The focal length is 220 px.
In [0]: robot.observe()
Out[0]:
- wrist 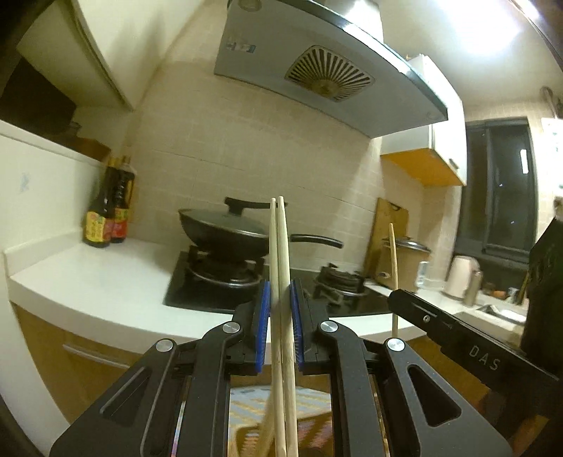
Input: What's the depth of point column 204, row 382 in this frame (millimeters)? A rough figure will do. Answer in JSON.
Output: {"result_mm": 49}
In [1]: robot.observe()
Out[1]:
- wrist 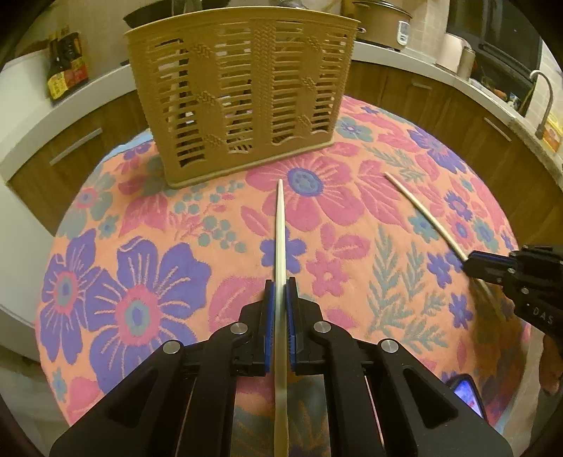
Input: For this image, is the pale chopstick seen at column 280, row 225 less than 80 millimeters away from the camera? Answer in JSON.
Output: {"result": false}
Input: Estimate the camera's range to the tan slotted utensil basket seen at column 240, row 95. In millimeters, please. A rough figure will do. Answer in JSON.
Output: {"result_mm": 136}
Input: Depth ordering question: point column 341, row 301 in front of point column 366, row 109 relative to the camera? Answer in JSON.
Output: {"result": true}
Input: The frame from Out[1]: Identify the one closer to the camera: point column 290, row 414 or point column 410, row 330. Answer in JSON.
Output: {"result": "point column 290, row 414"}
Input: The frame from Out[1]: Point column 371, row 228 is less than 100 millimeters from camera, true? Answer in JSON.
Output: {"result": false}
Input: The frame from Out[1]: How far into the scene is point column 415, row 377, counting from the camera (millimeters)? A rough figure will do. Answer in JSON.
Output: {"result_mm": 48}
